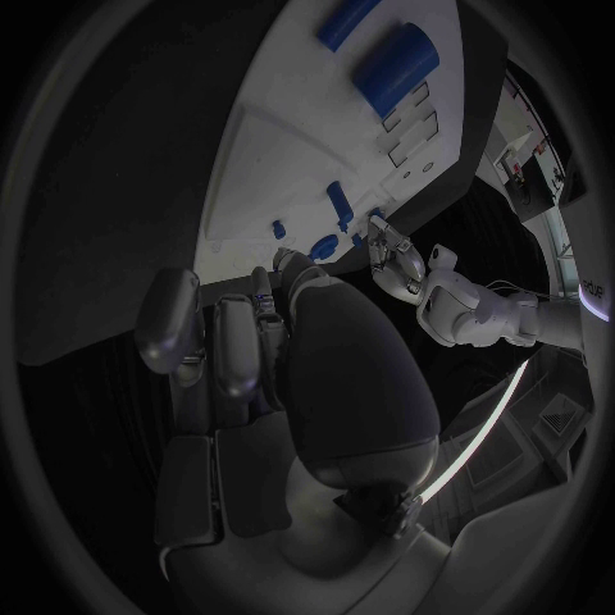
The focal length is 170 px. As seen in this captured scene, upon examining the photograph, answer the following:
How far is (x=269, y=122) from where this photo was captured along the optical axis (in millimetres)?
82

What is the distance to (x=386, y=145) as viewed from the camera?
136 mm

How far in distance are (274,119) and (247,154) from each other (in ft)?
0.085

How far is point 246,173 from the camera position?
0.347 feet

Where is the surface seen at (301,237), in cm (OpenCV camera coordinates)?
(-0.2, -8.3, 25.1)

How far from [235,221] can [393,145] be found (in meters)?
0.168

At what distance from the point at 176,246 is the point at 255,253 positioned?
4.30 inches

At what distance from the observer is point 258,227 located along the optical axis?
0.168m

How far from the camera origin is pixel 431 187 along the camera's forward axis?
30.2 cm

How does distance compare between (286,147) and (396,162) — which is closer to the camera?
(286,147)

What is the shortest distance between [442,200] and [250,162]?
0.621 meters

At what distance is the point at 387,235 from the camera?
0.270 metres

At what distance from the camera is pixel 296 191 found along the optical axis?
150 mm

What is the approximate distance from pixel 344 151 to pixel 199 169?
134 mm

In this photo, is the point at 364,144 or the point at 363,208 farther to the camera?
the point at 363,208

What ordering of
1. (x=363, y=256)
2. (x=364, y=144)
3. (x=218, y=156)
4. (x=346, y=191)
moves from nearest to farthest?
1. (x=218, y=156)
2. (x=364, y=144)
3. (x=346, y=191)
4. (x=363, y=256)

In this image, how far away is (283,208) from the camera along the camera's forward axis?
0.162 m

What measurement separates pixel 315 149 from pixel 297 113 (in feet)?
0.093

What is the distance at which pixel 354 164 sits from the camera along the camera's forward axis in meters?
0.166

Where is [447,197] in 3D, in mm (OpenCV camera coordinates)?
(486, -294, 414)

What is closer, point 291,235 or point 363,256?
point 291,235

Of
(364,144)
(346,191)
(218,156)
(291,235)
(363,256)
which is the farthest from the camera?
(363,256)

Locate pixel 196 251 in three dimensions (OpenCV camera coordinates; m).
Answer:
(-0.117, -0.049, 0.165)
